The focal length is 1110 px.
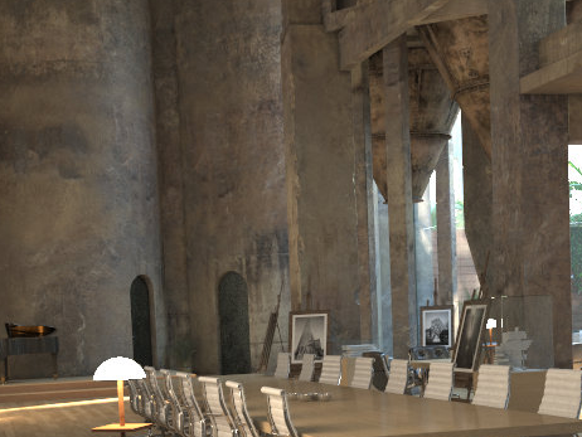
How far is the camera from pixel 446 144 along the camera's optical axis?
24763mm

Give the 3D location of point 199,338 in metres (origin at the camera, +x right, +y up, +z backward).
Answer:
(-2.24, -2.91, -27.16)

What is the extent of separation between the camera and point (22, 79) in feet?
82.7

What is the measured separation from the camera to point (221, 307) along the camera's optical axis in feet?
88.4

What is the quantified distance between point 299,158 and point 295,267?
6.24ft

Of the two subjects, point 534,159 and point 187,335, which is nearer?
point 534,159

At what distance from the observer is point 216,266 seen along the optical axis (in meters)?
26.9

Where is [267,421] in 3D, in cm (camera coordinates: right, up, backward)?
(-15, -132, -716)

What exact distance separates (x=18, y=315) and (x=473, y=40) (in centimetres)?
1228

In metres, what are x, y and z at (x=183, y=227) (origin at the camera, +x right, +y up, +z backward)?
(-2.67, -0.22, -27.76)

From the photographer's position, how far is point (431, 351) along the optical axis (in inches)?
681

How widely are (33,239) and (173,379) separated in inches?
499

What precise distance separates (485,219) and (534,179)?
7418 millimetres

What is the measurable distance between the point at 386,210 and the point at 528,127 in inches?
628

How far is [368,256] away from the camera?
21.1 metres

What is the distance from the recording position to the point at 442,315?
23.0 m

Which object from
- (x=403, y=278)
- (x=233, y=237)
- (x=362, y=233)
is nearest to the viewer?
(x=403, y=278)

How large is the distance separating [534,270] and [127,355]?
14102mm

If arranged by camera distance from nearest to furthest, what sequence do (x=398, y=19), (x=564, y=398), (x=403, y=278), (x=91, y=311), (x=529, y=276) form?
1. (x=564, y=398)
2. (x=529, y=276)
3. (x=398, y=19)
4. (x=403, y=278)
5. (x=91, y=311)

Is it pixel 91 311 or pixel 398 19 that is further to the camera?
pixel 91 311

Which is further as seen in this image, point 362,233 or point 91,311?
point 91,311

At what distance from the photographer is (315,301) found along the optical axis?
19.7 metres

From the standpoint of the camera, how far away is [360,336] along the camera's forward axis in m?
19.9
